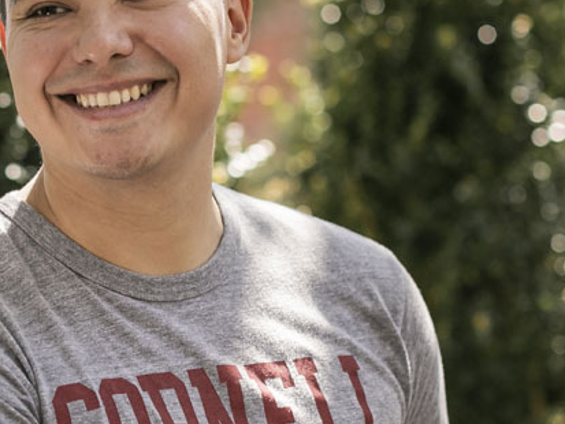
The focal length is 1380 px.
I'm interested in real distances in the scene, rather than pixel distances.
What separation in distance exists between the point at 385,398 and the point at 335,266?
288 mm

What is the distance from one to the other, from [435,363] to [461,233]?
1515 mm

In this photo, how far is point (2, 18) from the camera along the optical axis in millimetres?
2687

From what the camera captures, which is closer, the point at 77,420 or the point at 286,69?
the point at 77,420

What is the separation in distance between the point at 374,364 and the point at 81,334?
592 mm

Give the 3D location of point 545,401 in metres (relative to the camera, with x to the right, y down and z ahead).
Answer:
(0.81, 0.59, 4.30)

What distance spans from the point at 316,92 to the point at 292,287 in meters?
2.13

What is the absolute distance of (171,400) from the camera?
2.30m

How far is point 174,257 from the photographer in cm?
249

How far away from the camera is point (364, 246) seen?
2.79 meters

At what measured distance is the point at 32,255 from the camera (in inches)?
94.4

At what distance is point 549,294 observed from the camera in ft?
13.9

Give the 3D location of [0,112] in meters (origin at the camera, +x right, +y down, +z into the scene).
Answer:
(-0.65, -0.23, 3.15)

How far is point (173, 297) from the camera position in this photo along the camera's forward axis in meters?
2.44

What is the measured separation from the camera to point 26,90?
247 cm

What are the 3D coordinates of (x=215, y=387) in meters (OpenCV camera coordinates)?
(-0.12, 0.30, 2.36)

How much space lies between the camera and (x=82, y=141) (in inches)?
94.6

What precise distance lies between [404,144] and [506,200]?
360mm

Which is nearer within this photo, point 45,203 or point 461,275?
point 45,203

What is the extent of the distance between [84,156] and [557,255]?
2.27m

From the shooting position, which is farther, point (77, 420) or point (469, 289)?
point (469, 289)
